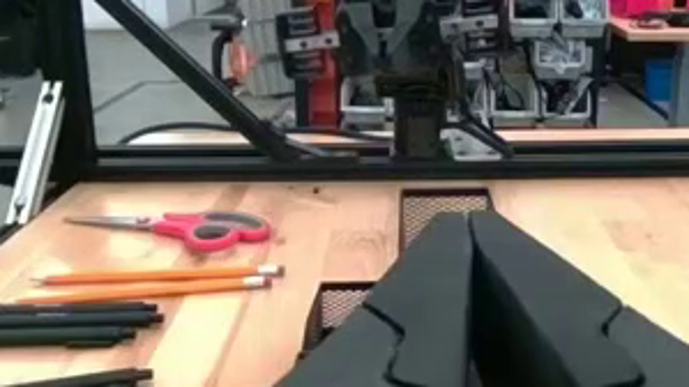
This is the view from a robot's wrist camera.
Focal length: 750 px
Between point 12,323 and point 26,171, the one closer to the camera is point 12,323.
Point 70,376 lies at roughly 0.45 m from the camera.
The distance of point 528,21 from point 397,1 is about 1.71 m.
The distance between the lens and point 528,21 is 2.16 m.
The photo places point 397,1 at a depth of 0.57 m.
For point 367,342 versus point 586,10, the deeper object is point 586,10.
